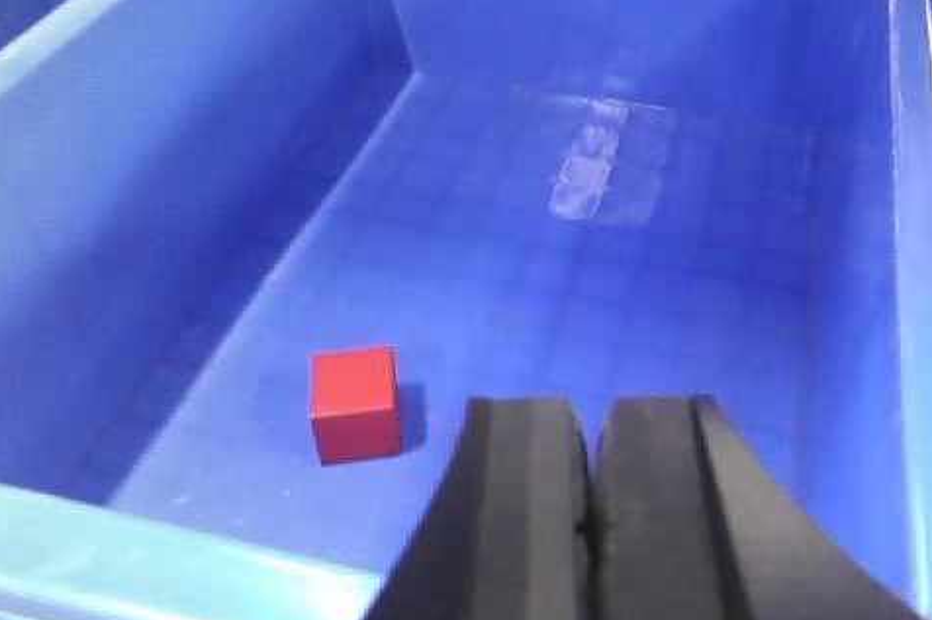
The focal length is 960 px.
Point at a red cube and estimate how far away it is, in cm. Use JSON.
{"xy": [353, 403], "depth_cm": 40.9}
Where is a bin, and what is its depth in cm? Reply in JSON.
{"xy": [909, 155], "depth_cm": 34.0}
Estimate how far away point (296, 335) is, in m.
0.483
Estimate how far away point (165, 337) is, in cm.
46.7
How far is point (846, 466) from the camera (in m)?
0.323
